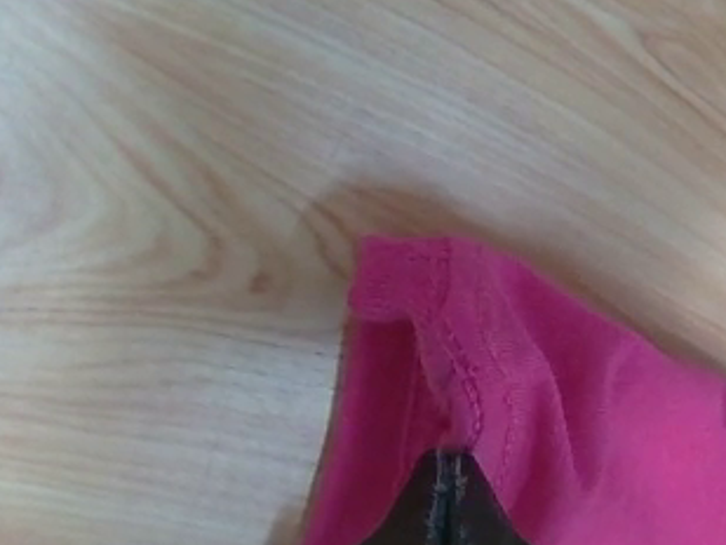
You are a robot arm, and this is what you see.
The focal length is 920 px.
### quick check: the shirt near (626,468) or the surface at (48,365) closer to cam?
the surface at (48,365)

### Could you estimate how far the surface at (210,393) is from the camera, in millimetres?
167 mm

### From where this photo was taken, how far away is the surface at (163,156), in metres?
0.150 m

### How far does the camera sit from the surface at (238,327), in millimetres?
163 mm

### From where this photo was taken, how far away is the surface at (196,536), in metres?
0.177 m

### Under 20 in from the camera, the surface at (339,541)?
yes

